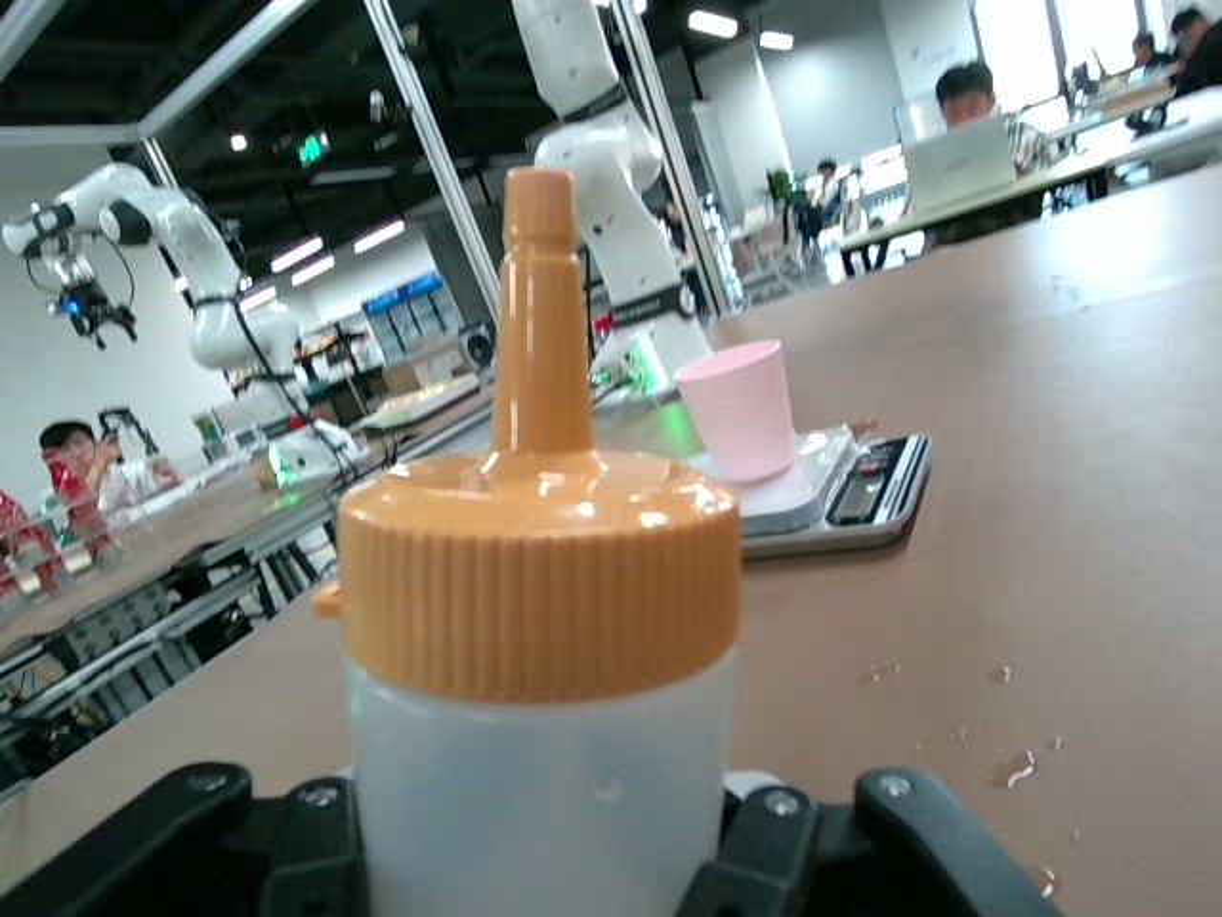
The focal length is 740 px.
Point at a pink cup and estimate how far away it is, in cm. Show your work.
Location: (736, 392)
Opposite edges: (695, 426), (790, 402)
Apparent size = sqrt((790 - 695)**2 + (426 - 402)**2) = 98 px
Actual size ~ 6.6 cm
Depth = focal length * actual size / apparent size = 740 * 6.6 / 98 = 49.8 cm
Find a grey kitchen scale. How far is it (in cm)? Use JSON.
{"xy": [850, 495], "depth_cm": 47.5}
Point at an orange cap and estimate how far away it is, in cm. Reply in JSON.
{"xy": [541, 572], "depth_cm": 7.1}
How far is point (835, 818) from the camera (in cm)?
10.9
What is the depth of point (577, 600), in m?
0.072
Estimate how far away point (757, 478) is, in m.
0.508
